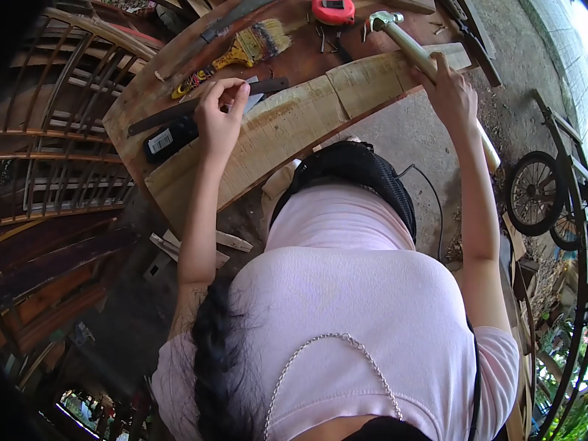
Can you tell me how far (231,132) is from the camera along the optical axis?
26.8 cm

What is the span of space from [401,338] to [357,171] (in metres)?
0.286

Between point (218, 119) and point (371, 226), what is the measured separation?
246mm

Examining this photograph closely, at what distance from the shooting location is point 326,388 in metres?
0.121

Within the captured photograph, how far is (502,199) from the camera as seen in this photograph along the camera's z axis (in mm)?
1183

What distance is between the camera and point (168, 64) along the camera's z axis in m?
0.251

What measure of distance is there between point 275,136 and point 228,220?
1.056m

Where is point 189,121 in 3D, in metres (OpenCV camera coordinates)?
(-0.167, -0.153, 0.303)

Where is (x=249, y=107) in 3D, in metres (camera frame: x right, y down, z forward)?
(-0.069, -0.167, 0.302)

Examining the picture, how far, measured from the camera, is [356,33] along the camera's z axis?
0.260 meters

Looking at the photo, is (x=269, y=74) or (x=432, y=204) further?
(x=432, y=204)

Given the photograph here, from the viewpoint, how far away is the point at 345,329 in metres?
0.150

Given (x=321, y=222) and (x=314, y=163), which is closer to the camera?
(x=321, y=222)

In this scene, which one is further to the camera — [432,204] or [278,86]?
[432,204]

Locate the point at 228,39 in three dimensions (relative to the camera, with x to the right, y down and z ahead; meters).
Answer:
(-0.115, -0.292, 0.266)

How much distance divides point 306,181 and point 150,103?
320mm

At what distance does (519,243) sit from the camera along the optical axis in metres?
1.212

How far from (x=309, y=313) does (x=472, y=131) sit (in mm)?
305

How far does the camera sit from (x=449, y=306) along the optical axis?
5.76 inches

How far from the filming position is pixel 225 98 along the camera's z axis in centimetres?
29.2

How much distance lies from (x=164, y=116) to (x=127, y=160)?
0.119 metres
